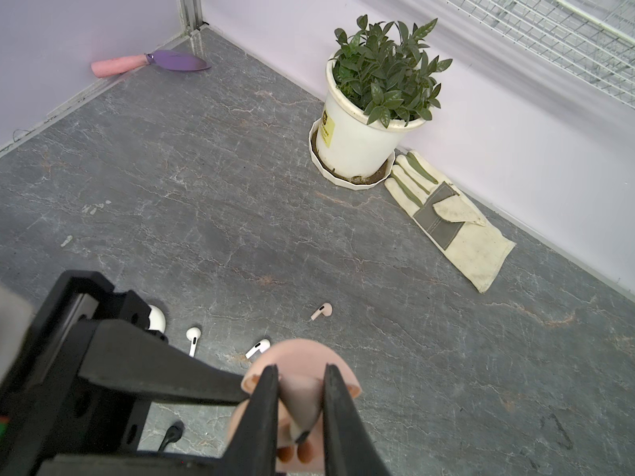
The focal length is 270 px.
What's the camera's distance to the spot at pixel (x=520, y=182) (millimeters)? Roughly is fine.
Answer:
521 mm
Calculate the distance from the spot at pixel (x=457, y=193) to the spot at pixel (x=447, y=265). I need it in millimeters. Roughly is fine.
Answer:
147 mm
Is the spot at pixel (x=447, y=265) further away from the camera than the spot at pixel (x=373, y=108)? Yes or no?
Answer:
yes
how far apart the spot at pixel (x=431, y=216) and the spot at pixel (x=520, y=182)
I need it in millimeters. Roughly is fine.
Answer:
182 mm
